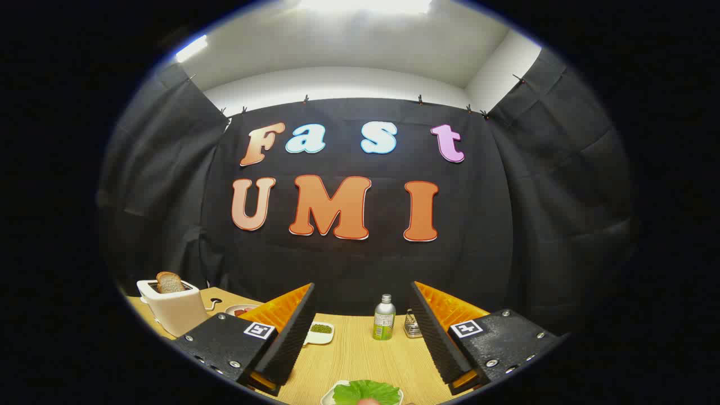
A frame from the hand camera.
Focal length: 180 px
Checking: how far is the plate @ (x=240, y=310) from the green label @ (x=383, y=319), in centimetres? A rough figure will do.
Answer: 51 centimeters
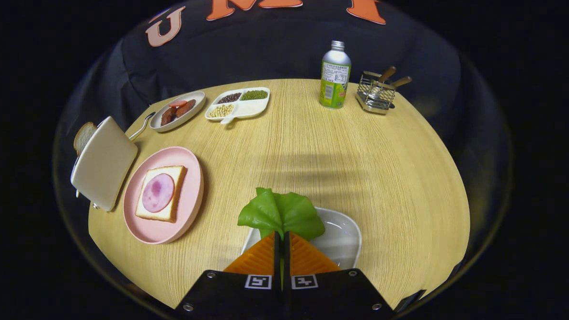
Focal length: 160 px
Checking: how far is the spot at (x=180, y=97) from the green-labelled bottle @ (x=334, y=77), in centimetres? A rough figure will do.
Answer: 50 centimeters
